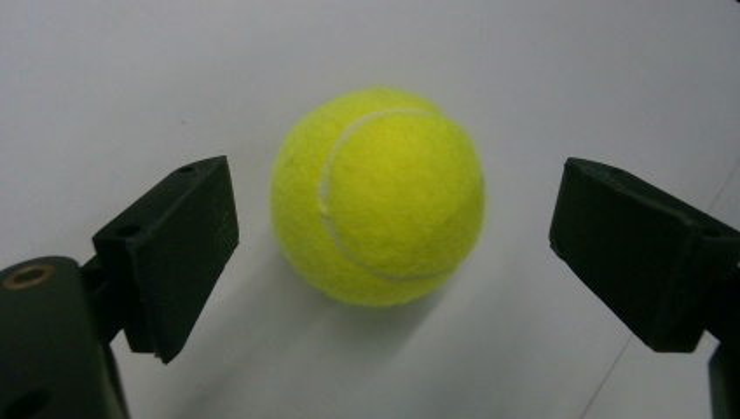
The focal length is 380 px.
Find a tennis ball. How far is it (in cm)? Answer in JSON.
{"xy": [379, 198], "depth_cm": 9.1}
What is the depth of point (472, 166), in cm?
10.4
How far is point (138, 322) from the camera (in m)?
0.068
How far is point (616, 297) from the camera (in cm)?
7.8
